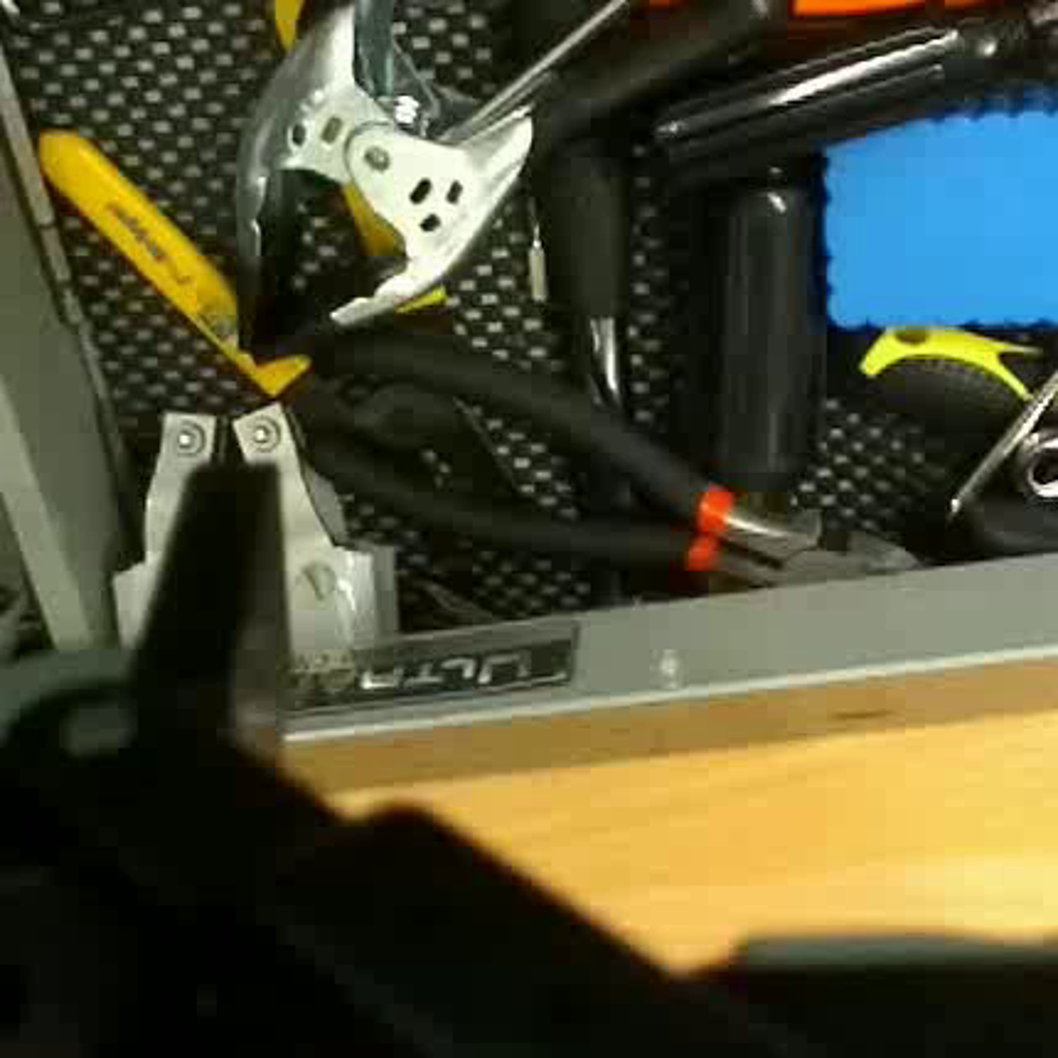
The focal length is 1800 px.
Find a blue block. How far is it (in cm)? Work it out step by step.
Location: (982, 205)
Endpoints: (979, 107), (979, 328)
Apparent size = 328 - 107 = 221 px
Physical size ≈ 4.7 cm
Depth = focal length * physical size / apparent size = 1800 * 4.7 / 221 = 38.3 cm
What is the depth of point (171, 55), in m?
0.42
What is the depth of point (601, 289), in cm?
40.3
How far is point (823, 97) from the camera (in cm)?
36.7
